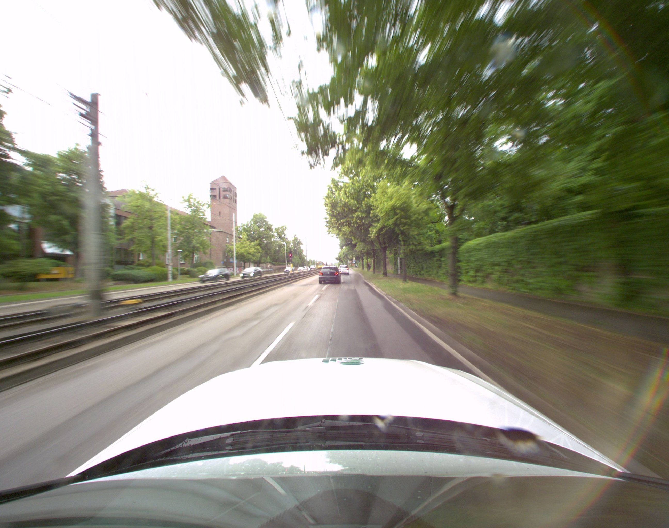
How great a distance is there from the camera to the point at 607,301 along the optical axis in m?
6.75

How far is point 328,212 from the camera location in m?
21.5

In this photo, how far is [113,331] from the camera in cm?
585

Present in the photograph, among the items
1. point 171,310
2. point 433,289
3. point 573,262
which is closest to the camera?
point 573,262

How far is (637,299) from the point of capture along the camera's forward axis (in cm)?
637

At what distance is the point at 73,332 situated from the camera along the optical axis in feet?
20.5

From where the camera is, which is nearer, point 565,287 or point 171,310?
point 565,287

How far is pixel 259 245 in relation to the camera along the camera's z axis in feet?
212

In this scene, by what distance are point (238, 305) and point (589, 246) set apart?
11783 mm

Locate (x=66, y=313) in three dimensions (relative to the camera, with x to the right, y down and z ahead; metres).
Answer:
(-8.77, 1.63, 8.05)

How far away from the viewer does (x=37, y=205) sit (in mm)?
20921

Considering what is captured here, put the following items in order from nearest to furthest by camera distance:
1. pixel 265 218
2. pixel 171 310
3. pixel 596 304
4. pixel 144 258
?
1. pixel 596 304
2. pixel 171 310
3. pixel 144 258
4. pixel 265 218

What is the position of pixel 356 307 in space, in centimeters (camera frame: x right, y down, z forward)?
(60, 155, 866)

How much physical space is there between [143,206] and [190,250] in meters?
13.7

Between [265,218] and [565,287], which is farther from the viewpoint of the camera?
[265,218]

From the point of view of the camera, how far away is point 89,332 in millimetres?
6351

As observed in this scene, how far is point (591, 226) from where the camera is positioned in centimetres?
749

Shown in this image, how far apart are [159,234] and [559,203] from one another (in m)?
38.7

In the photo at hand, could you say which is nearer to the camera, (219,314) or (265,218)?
(219,314)

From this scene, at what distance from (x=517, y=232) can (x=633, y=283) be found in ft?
14.5

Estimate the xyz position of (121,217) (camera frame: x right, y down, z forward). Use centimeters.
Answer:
(-3117, -638, 3584)

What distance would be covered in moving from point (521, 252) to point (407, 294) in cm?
491

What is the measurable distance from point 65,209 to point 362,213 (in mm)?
26370
